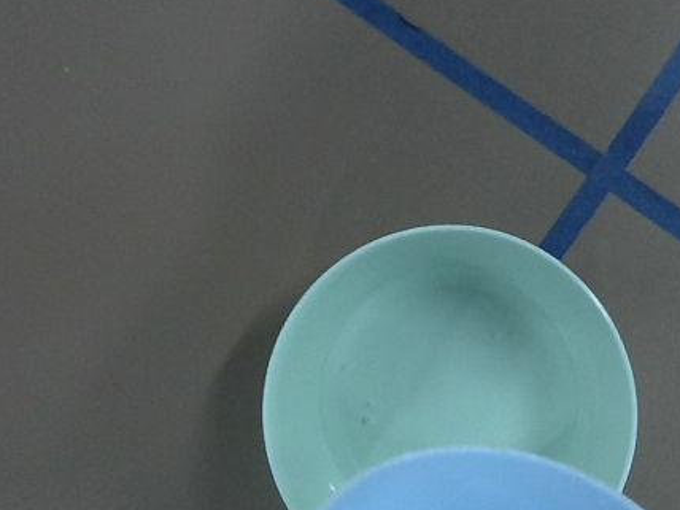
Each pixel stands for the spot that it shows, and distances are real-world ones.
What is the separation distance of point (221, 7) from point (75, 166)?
0.275 feet

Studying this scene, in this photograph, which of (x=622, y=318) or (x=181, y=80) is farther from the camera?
(x=181, y=80)

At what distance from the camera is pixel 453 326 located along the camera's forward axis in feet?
0.880

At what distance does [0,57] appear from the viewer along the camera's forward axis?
1.003ft

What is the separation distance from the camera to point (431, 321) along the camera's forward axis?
0.267 meters

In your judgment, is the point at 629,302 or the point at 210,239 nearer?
the point at 629,302

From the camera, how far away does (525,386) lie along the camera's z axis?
0.262 m

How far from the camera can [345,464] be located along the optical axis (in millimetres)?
267

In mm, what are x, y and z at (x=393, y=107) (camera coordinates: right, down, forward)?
(20, -56, 282)

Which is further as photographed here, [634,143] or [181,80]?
[181,80]

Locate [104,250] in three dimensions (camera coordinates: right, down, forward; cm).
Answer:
(-9.1, -0.2, 29.4)

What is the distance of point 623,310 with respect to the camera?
0.867 feet

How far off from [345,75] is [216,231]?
7.8cm

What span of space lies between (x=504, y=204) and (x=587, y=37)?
70 millimetres

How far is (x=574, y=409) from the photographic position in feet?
0.816

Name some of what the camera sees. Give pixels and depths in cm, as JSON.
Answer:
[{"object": "bowl", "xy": [444, 366], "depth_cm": 26.9}]

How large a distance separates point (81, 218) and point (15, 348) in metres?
0.057

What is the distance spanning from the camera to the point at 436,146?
0.278 metres
